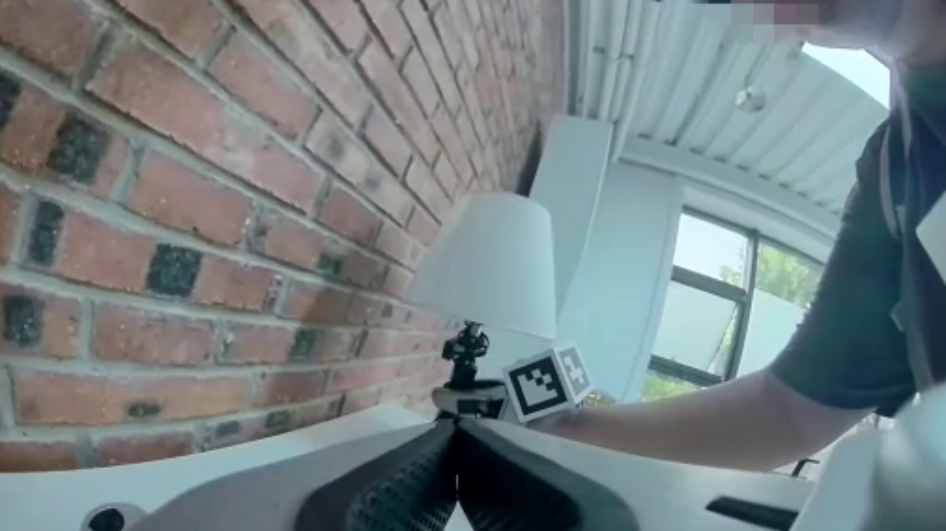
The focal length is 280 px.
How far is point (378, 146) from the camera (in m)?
0.354
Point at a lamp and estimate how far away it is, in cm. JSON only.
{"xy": [488, 262], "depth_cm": 32.3}
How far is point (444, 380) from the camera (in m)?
0.993
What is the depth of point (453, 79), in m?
0.452
